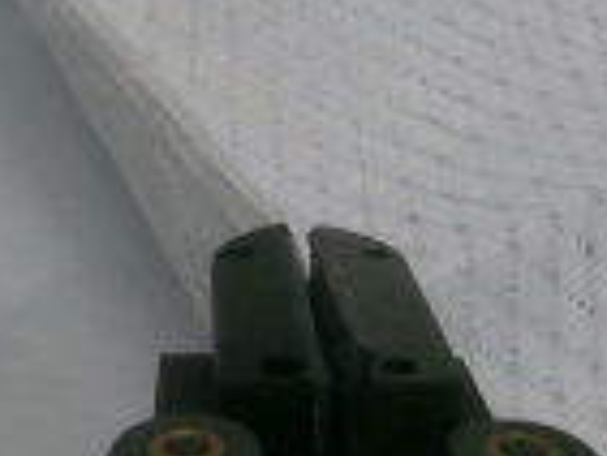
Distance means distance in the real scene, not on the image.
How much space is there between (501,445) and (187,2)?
0.354ft

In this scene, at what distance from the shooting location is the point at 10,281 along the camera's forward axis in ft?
0.406

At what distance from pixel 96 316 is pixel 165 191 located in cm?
1.9

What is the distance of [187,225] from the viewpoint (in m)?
0.122

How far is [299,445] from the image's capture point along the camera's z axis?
8.1cm

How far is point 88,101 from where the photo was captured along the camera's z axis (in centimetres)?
13.6

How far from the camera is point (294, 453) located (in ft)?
0.268

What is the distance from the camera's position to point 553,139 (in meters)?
0.152

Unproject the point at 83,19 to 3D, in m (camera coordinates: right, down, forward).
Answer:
(-0.034, -0.031, 0.144)

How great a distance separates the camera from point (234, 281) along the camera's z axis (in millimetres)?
97

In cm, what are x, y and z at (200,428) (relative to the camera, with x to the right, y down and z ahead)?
(-0.9, 1.7, 7.6)

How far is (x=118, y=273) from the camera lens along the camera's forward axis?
0.126 metres

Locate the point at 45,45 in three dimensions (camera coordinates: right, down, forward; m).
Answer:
(-0.040, -0.028, 0.144)

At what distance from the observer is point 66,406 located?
11.6 cm
